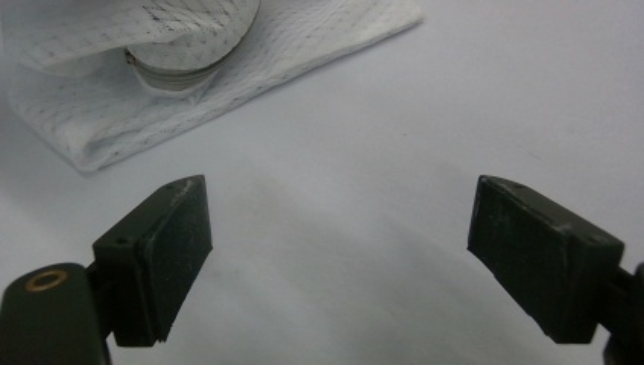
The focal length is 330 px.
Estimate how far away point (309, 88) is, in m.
0.17
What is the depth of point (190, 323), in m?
0.12
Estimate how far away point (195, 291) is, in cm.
12.2
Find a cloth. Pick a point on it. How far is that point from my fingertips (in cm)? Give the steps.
Where the fingertips would meet: at (347, 207), depth ≈ 11.2 cm
Cloth: at (94, 114), depth ≈ 14.8 cm
Ahead = object depth - fingertip depth = 14.8 - 11.2 = 3.6 cm
Right of the fingertips ≈ -11.1 cm
Down from the fingertips ≈ -3.9 cm
Straight-line distance = sqrt(ahead^2 + right^2 + down^2) = sqrt(3.6^2 + (-11.1)^2 + (-3.9)^2) = 12.3 cm
